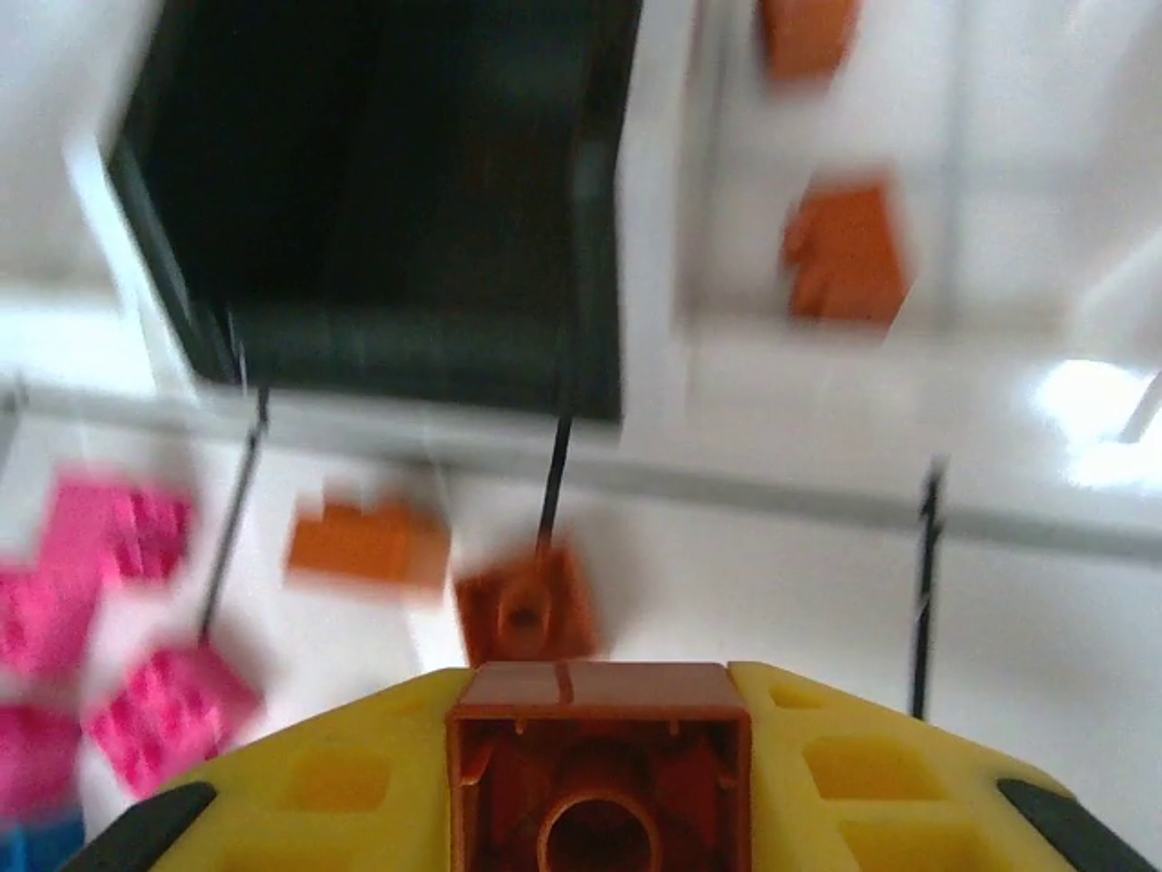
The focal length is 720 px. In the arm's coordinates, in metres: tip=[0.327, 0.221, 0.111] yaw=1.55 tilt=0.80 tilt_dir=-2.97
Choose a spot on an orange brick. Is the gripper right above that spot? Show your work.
Orange brick: pixel (596, 754)
Spot straight below the gripper: (596, 708)
Error right in the picture ≈ 0.004 m
Error up in the picture ≈ -0.004 m
Picture right, in the arm's axes = (cos(yaw), sin(yaw)) = (cos(1.55), sin(1.55)) = (0.021, 1.000)
Picture up, in the arm's axes = (-sin(yaw), cos(yaw)) = (-1.000, 0.021)
Move = error right × picture right + error up × picture up = 0.004 × (0.021, 1.000) + (-0.004) × (-1.000, 0.021) = (0.004, 0.004) m
Goal = tip + move = (0.327, 0.221) + (0.004, 0.004) = (0.331, 0.225) m
Distance to move = √(0.004² + 0.004²) = 0.006 m
Lined up (within 0.02 m)? 0.006 < 0.02, so yes
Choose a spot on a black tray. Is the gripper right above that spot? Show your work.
Black tray: pixel (400, 182)
Spot straight below the gripper: (596, 708)
Error right in the picture ≈ -0.078 m
Error up in the picture ≈ 0.159 m
Picture right, in the arm's axes = (cos(yaw), sin(yaw)) = (cos(1.55), sin(1.55)) = (0.021, 1.000)
Picture up, in the arm's axes = (-sin(yaw), cos(yaw)) = (-1.000, 0.021)
Move = error right × picture right + error up × picture up = -0.078 × (0.021, 1.000) + 0.159 × (-1.000, 0.021) = (-0.161, -0.075) m
Goal = tip + move = (0.327, 0.221) + (-0.161, -0.075) = (0.166, 0.146) m
Distance to move = √((-0.161)² + (-0.075)²) = 0.178 m
Lined up (within 0.02 m)? 0.178 ≥ 0.02, so no
